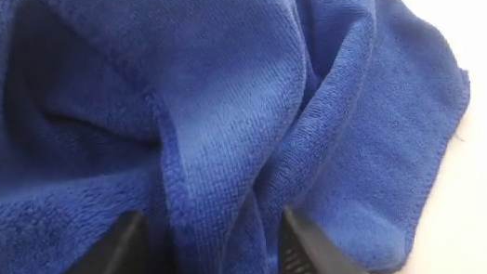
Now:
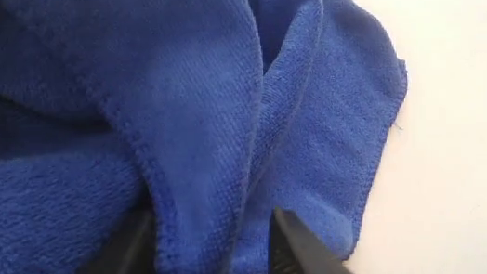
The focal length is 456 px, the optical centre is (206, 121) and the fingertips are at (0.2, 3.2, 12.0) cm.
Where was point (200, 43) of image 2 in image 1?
[250, 68]
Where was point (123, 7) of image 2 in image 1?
[186, 40]
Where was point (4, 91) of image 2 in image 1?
[91, 117]
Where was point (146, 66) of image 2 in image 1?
[203, 89]
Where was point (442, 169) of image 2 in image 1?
out of view
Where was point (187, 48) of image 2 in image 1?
[239, 74]
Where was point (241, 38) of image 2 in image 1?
[287, 63]
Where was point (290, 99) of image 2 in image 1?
[340, 113]
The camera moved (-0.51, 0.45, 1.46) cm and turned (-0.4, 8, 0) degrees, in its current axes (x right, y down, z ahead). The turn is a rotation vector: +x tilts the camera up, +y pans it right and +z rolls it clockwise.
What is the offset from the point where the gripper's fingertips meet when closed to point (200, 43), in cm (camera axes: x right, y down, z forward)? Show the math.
Match in image 1: (250, 68)
Lens distortion: small
With the camera's turn undone = (250, 68) rotated by (0.4, -8, 0) degrees = (186, 65)
Shift in y = 65 - 43 = 22 px
Pixels from centre = 65 - 121 = -56 px
Depth = (focal length * move down - pixels from centre * move ahead) / shift = (456 * 0.45 - (-56) * 1.46) / 22 = (205.2 - (-81.76)) / 22 = 286.96 / 22 = 13.0 cm
Right of the camera = (x - centre x) * depth / focal length = (200 - 206) * 13.0 / 456 = -0.2 cm
Down from the camera = (y - centre y) * depth / focal length = (43 - 121) * 13.0 / 456 = -2.2 cm
Offset = (right, down, depth) - fingertips = (-0.2, -2.2, 13.0) - (0.2, 3.2, 12.0) = (-0.4, -5.4, 1.0) cm
Would closing now pinch that exact spot? no
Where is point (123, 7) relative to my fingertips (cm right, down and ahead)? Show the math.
Match in image 1: (186, 40)
Lens distortion: small
With the camera's turn undone = (186, 40) rotated by (0.4, -8, 0) degrees = (121, 35)
Shift in y = 35 - 7 = 28 px
Pixels from centre = 35 - 121 = -86 px
Depth = (focal length * move down - pixels from centre * move ahead) / shift = (456 * 0.45 - (-86) * 1.46) / 28 = (205.2 - (-125.56)) / 28 = 330.76 / 28 = 11.8 cm
Right of the camera = (x - centre x) * depth / focal length = (123 - 206) * 11.8 / 456 = -2.1 cm
Down from the camera = (y - centre y) * depth / focal length = (7 - 121) * 11.8 / 456 = -3.0 cm
Offset = (right, down, depth) - fingertips = (-2.1, -3.0, 11.8) - (0.2, 3.2, 12.0) = (-2.3, -6.2, -0.2) cm
Would closing now pinch that exact spot? no
